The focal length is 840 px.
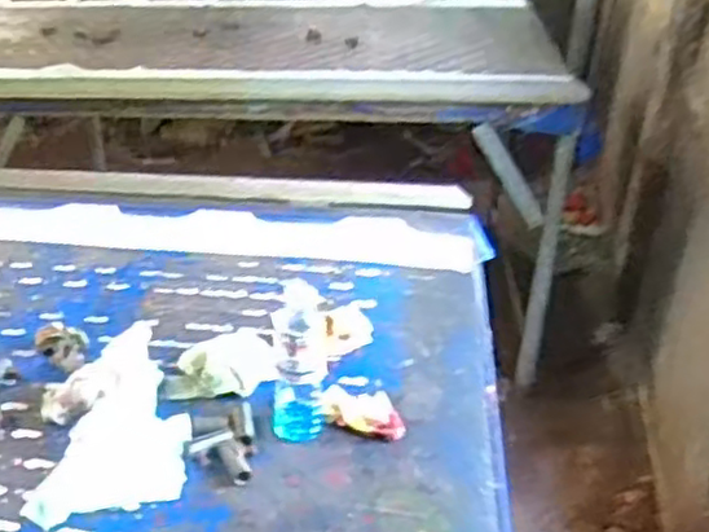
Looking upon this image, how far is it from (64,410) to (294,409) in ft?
0.93

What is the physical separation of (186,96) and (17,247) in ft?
3.48

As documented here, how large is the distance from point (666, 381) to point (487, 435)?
162.7 centimetres

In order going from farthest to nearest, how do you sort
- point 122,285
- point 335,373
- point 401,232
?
point 401,232 → point 122,285 → point 335,373

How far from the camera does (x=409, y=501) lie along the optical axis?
0.90m

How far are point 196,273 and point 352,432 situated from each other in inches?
19.37

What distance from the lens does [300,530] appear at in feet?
2.78

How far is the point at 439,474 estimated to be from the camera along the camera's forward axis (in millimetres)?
938

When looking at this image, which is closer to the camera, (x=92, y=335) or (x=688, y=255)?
(x=92, y=335)

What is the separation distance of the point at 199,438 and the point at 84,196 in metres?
0.85

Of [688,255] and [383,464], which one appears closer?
[383,464]

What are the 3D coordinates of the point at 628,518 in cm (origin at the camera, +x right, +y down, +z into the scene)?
(70.2, 65.9, 226.1)

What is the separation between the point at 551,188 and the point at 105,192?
131.6 cm

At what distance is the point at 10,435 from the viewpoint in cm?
96.3

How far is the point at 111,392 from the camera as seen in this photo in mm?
970

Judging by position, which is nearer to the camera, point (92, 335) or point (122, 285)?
point (92, 335)

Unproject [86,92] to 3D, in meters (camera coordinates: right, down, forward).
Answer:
(-0.763, -0.495, 2.344)

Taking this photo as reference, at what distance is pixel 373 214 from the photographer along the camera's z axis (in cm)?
157.7

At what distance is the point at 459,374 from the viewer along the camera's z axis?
1.14 m

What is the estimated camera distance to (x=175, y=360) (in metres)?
1.08

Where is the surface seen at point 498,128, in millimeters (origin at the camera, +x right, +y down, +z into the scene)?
(378, -364, 2386)

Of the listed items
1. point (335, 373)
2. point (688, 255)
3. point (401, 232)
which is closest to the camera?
point (335, 373)

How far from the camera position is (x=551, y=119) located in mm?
2346
